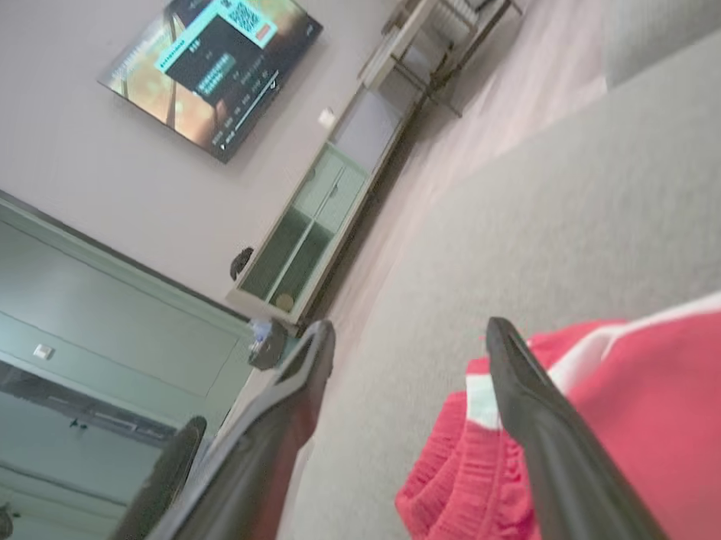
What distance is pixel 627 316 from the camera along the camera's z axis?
0.156m

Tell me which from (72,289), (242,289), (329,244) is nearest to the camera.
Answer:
(242,289)

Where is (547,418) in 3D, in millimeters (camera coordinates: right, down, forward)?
(35, 28, 65)

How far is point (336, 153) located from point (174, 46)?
1074 millimetres

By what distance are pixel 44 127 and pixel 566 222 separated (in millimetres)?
2712

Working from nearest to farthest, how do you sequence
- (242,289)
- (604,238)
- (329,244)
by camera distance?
(604,238), (242,289), (329,244)

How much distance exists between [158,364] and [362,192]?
5.688 ft

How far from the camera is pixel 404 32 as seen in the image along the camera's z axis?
184.3 cm

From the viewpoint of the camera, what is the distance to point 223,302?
233.5 centimetres

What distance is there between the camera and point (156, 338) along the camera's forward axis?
8.427 feet

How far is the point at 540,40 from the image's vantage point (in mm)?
1557

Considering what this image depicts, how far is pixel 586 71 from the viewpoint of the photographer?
109.5 cm

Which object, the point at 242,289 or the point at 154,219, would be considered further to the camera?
the point at 154,219

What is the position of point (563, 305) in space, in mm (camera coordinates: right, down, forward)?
(111, 19, 194)

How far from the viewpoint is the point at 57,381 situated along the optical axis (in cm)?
242.6

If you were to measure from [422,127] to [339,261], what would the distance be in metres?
1.082

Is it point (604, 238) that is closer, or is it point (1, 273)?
point (604, 238)

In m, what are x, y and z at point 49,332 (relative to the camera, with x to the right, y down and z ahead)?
(-1.857, 0.380, 2.400)

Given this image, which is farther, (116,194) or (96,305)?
(96,305)

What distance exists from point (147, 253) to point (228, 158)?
2.327 ft

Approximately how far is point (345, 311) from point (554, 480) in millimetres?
1848

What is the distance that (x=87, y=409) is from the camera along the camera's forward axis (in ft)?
8.528

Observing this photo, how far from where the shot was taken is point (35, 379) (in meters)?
2.535
